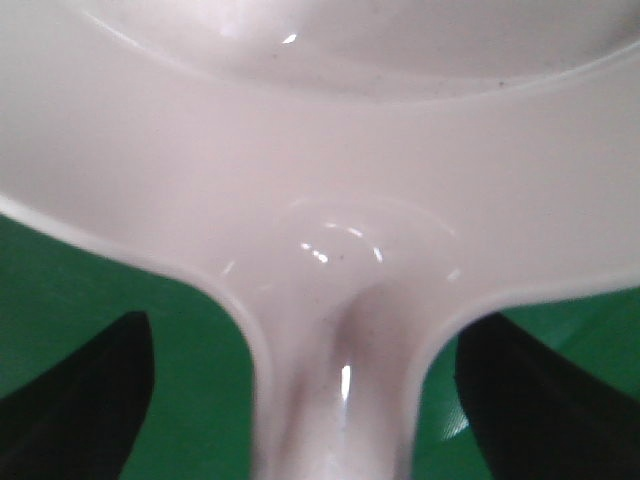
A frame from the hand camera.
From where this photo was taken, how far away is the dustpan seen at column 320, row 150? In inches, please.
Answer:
I'd estimate 4.8 inches.
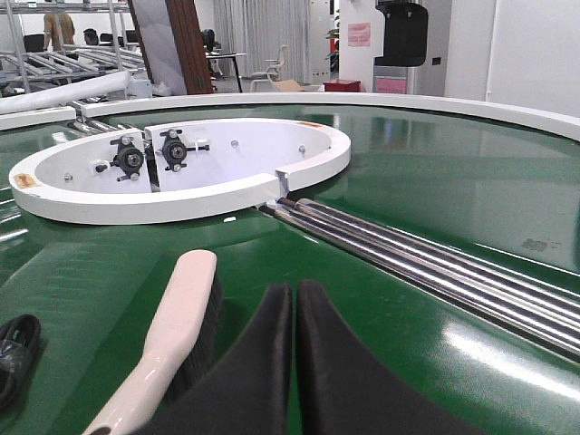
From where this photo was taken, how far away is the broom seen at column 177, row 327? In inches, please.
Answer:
I'd estimate 10.5 inches.
